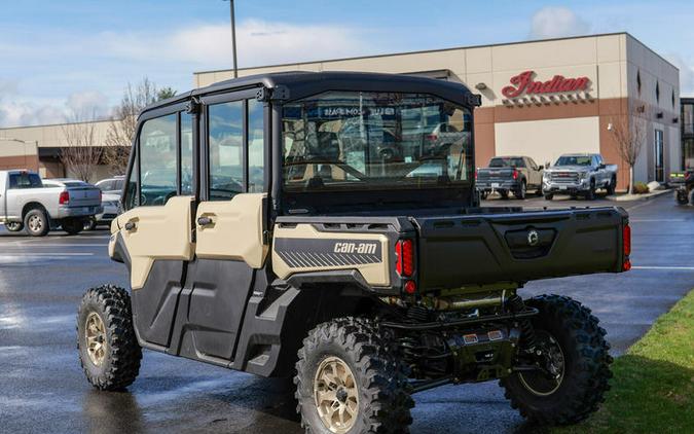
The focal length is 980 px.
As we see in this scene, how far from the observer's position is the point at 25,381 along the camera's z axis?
840 cm

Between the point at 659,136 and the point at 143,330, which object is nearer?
the point at 143,330

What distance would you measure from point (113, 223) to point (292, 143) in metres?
2.31

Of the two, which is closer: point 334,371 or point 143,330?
point 334,371

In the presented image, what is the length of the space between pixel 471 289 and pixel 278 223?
4.05 ft

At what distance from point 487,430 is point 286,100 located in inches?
99.0

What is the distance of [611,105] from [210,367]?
4498 centimetres

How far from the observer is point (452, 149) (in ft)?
23.4

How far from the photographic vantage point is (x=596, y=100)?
50844 millimetres

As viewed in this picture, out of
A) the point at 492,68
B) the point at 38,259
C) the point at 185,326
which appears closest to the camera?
the point at 185,326

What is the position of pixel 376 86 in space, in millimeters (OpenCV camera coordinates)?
(203, -887, 6664)

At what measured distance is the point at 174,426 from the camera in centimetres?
670

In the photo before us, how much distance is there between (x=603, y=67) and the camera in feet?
166

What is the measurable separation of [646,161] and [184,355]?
52819 millimetres

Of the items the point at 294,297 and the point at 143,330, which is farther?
the point at 143,330

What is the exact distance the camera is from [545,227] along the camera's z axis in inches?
229

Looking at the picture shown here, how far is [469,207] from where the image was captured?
7.20m

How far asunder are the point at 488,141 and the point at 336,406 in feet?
160

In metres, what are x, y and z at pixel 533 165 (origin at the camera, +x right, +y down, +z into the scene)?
(8.62, -2.41, 45.25)

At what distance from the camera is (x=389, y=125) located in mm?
6758

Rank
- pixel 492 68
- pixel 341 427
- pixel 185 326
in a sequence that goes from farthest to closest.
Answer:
pixel 492 68, pixel 185 326, pixel 341 427

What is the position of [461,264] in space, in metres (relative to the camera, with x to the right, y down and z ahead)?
(0.62, 0.26, 5.32)

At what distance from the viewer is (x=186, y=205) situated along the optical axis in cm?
682
